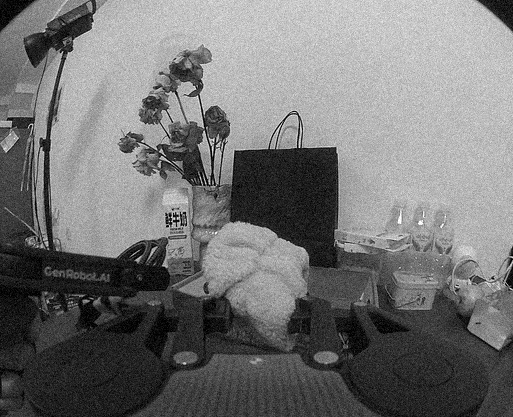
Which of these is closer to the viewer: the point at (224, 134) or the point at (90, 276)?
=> The point at (90, 276)
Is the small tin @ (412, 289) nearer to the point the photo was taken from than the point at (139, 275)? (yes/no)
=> No
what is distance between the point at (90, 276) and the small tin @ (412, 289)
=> 519 millimeters
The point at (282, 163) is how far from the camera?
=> 515 millimeters
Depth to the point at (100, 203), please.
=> 1006 millimeters
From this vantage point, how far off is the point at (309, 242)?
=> 509 millimeters
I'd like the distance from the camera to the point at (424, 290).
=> 398 millimeters
